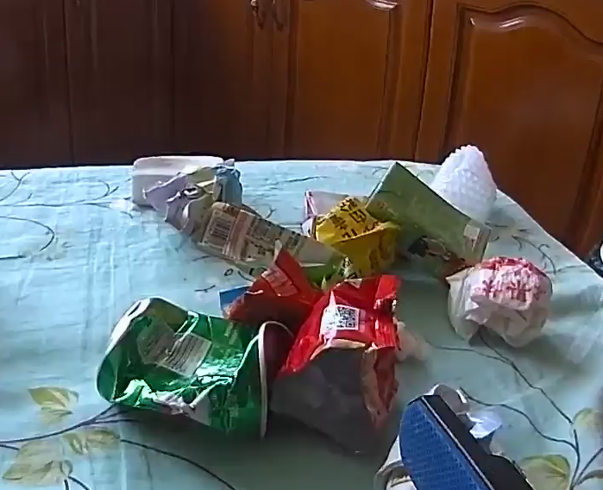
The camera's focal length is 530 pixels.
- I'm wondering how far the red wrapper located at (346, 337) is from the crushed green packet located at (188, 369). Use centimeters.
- 7.0 cm.
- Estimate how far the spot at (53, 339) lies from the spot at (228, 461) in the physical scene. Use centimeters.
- 12.5 cm.
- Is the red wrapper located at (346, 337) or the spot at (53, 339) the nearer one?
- The red wrapper located at (346, 337).
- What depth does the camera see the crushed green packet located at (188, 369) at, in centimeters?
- 22.5 cm.
